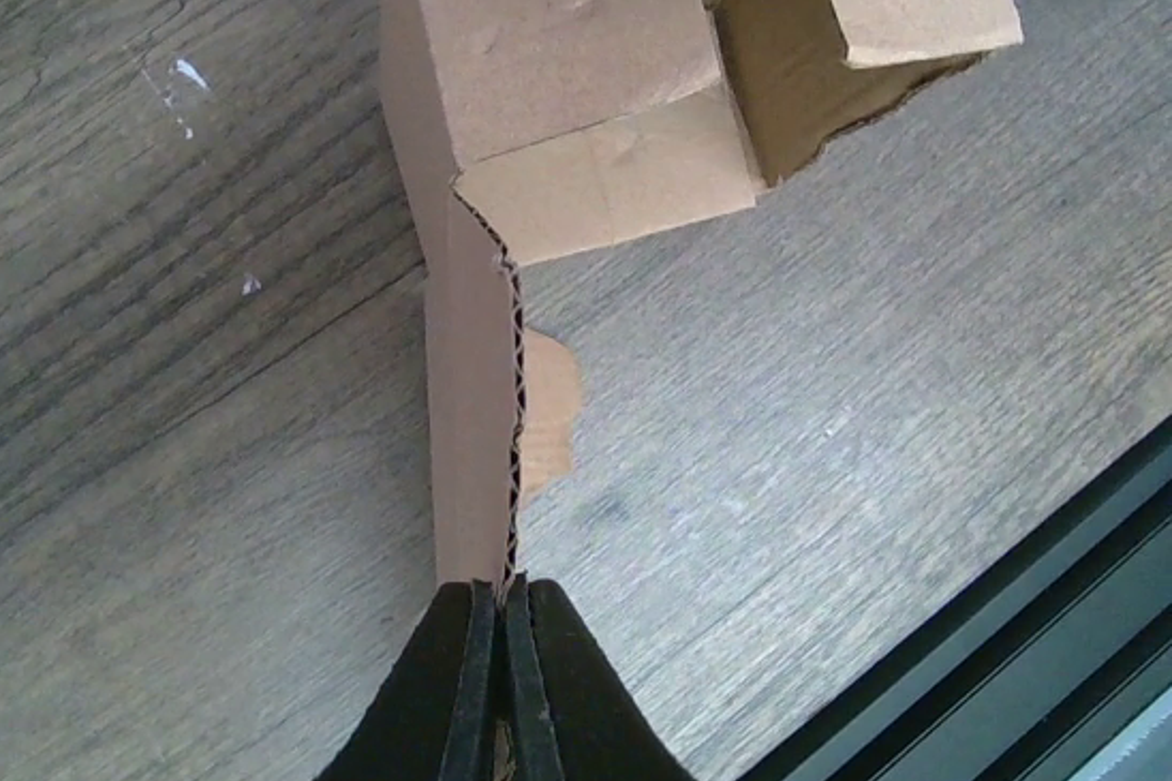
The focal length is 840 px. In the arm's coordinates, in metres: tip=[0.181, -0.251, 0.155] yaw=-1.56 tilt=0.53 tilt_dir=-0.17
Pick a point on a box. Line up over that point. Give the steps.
Box: pixel (576, 108)
Spot straight below the gripper: (449, 491)
Offset right in the image ≈ 0.014 m
Offset up in the image ≈ 0.069 m
Image right, in the arm's axes = (cos(yaw), sin(yaw)) = (cos(-1.56), sin(-1.56)) = (0.011, -1.000)
Image up, in the arm's axes = (-sin(yaw), cos(yaw)) = (1.000, 0.011)
Move = offset right * image right + offset up * image up = 0.014 * (0.011, -1.000) + 0.069 * (1.000, 0.011) = (0.069, -0.013) m
New position = tip + move = (0.181, -0.251) + (0.069, -0.013) = (0.250, -0.264) m
Length of the move = sqrt(0.069^2 + (-0.013)^2) = 0.070 m
Lined up to begin with (within 0.02 m)? 0.070 >= 0.02, so no
